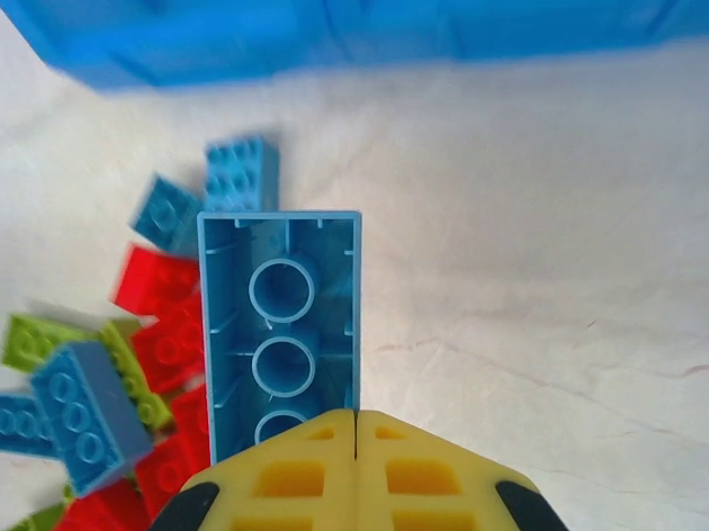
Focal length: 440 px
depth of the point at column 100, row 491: 0.204 m.
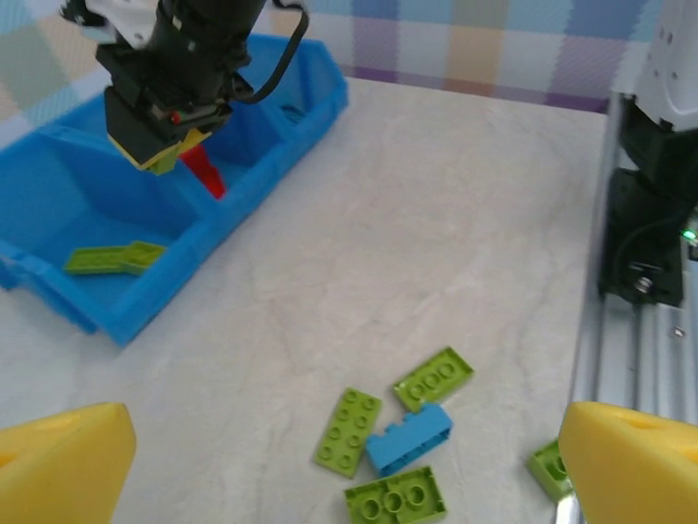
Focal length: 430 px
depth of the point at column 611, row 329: 0.386 m.
